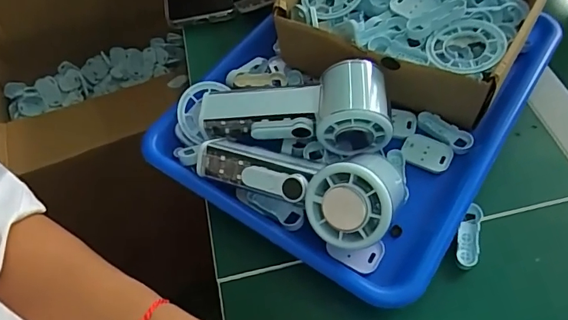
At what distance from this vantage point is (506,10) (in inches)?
14.08

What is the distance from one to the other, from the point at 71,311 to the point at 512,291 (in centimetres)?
29.8

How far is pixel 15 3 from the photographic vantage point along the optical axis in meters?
0.788

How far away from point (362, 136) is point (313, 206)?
7.7 centimetres

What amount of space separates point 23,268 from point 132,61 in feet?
2.353

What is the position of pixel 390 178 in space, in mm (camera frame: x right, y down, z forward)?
(80, 14, 337)

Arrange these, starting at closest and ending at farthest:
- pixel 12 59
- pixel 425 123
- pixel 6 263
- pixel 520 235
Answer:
pixel 6 263 < pixel 520 235 < pixel 425 123 < pixel 12 59

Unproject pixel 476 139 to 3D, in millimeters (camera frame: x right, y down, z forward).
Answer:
(157, -17, 366)

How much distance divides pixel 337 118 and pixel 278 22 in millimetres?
115

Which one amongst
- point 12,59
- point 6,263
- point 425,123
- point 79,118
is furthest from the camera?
point 12,59

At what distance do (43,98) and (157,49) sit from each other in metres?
0.238

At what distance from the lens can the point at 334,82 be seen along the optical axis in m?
0.350

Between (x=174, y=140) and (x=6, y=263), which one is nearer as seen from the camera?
(x=6, y=263)

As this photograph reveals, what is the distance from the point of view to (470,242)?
1.076 ft

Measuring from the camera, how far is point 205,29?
0.503m

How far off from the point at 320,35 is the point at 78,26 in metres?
0.665

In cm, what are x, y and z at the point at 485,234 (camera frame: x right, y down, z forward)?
(14.9, 5.5, 33.2)

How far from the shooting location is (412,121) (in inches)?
15.32

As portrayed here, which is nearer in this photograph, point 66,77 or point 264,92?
point 264,92

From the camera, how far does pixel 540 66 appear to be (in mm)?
383

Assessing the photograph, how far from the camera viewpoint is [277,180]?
1.053 feet

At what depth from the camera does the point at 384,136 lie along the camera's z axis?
0.342m

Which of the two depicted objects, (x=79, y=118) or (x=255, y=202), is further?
(x=79, y=118)
